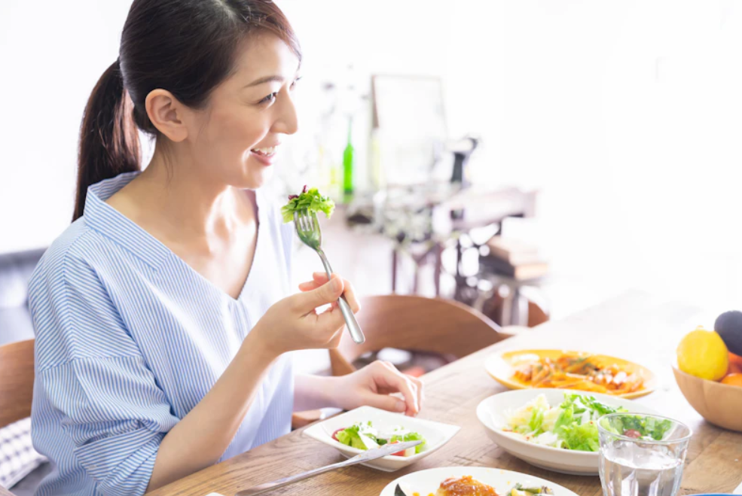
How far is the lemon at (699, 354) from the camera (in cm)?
112.4
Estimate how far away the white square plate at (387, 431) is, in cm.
104.1
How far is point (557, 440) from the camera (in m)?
0.990
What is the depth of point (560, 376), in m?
1.341
